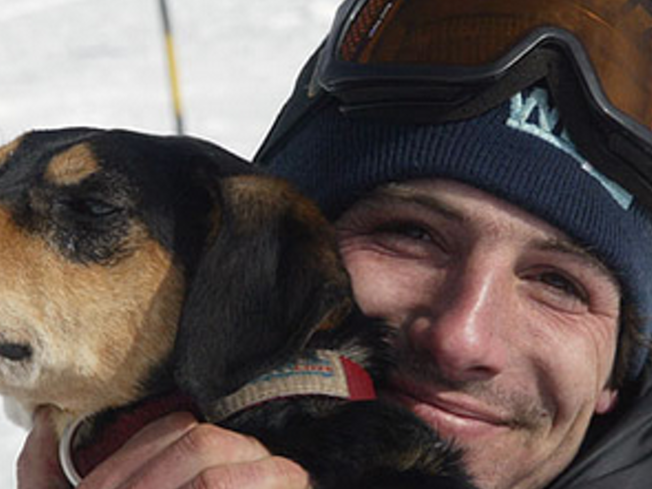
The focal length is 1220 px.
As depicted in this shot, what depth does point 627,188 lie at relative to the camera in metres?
2.65

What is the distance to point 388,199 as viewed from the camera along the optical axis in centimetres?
264

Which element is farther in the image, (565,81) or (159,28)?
(159,28)

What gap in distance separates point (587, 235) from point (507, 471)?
0.54 m

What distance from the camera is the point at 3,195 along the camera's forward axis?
2427 mm

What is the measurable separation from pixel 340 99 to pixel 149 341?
2.50 ft

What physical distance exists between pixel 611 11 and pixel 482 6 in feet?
0.93

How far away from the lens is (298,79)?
3291 mm

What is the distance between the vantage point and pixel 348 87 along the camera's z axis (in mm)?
2686

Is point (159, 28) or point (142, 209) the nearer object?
point (142, 209)

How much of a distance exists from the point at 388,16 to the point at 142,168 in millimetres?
701

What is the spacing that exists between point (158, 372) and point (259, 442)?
273 mm

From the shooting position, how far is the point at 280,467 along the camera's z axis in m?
2.10

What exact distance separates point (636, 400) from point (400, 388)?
60 cm

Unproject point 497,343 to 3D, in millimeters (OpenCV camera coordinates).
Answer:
(346, 199, 2468)

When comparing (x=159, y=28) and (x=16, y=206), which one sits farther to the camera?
(x=159, y=28)

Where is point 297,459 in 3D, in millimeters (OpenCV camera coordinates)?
(-51, 380, 2154)

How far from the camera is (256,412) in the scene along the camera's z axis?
7.28 feet

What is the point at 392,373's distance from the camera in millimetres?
2473

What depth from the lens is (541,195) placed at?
2.51 m

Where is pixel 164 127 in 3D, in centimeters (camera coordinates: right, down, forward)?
(-139, -101, 1053)
